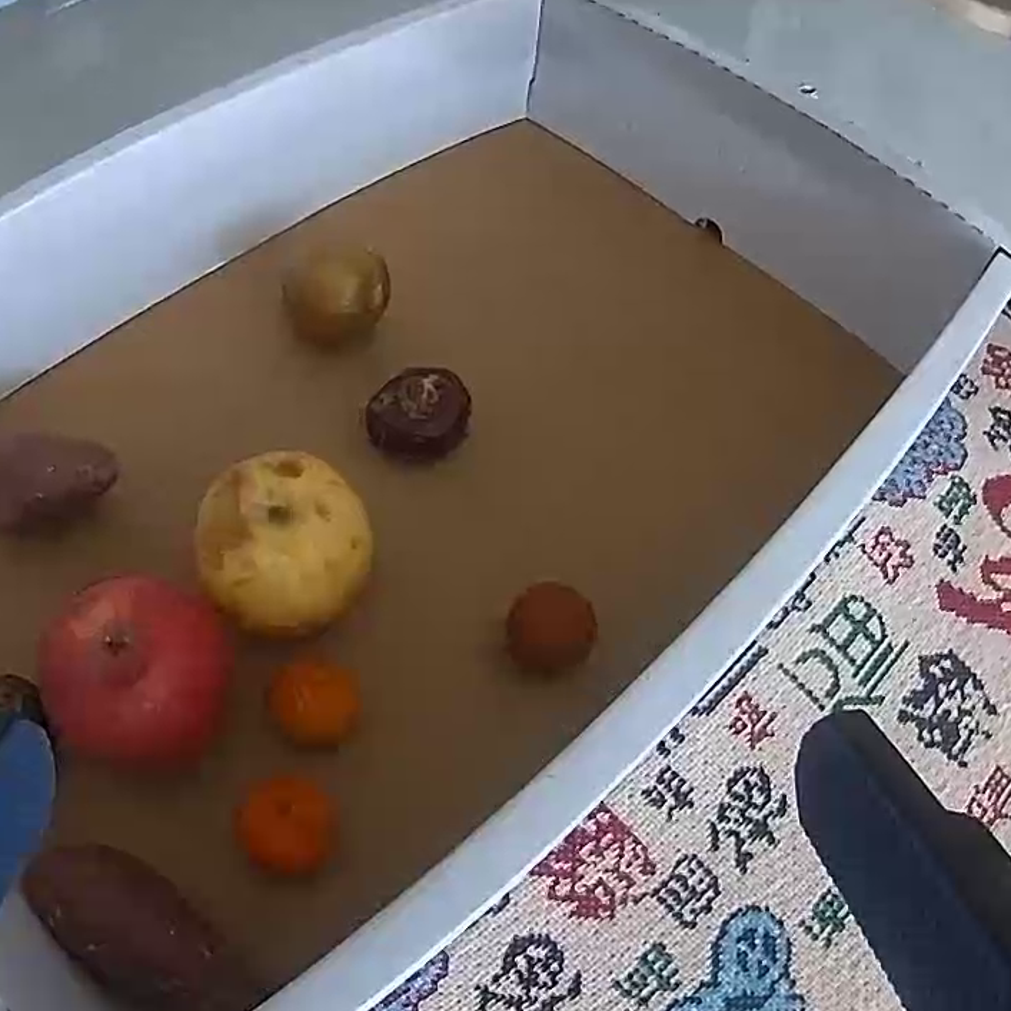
If every pixel's y were replaced by height minus y, which side would the yellow apple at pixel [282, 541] land on, left or right? Return JSON. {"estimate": "left"}
A puck slides from the yellow apple horizontally toward the right border of the image. Will it go over the image's central vertical line? Return JSON. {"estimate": "yes"}
